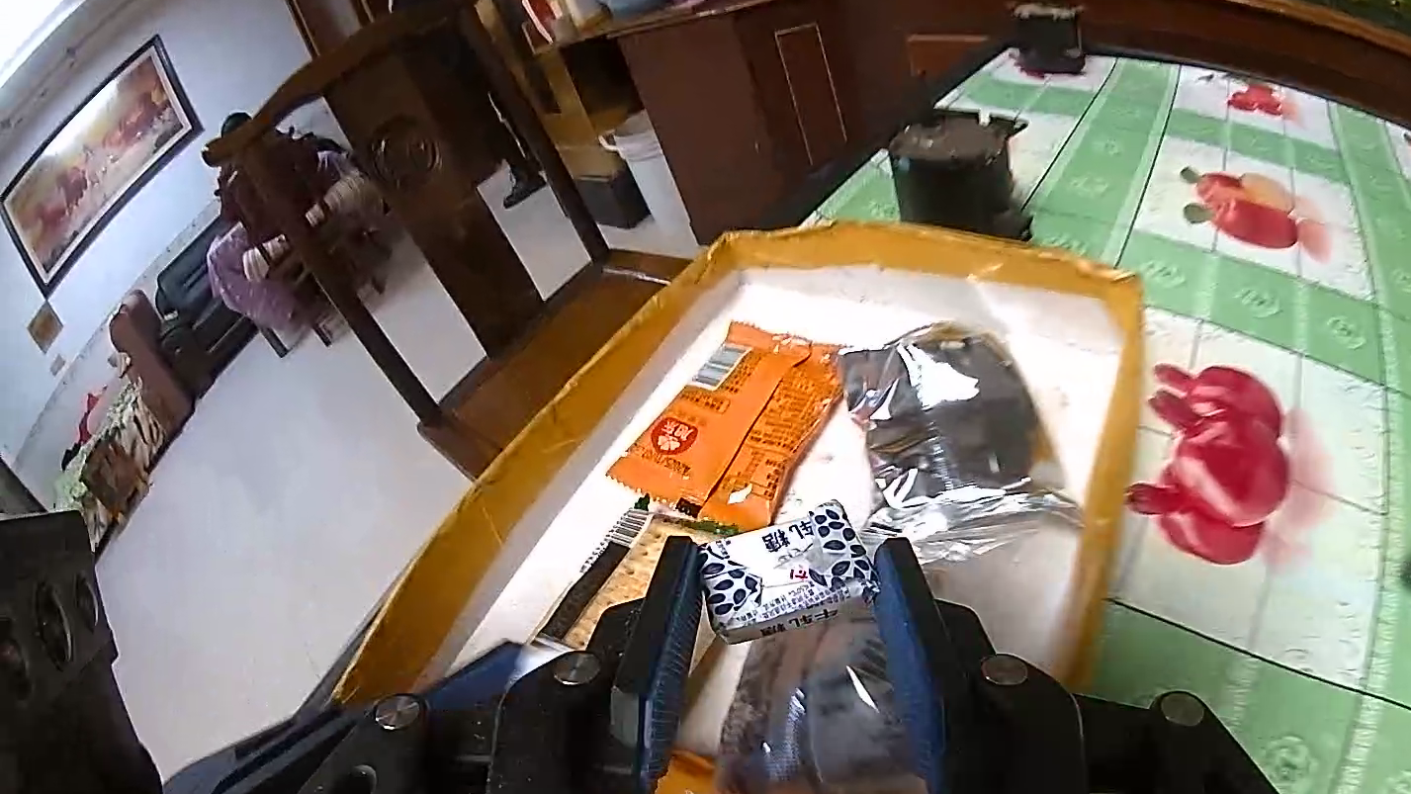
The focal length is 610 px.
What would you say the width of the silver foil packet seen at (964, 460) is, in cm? about 5.7 cm
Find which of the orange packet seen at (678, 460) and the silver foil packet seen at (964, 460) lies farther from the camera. the orange packet
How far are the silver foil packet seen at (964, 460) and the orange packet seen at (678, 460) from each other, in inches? about 4.1 in
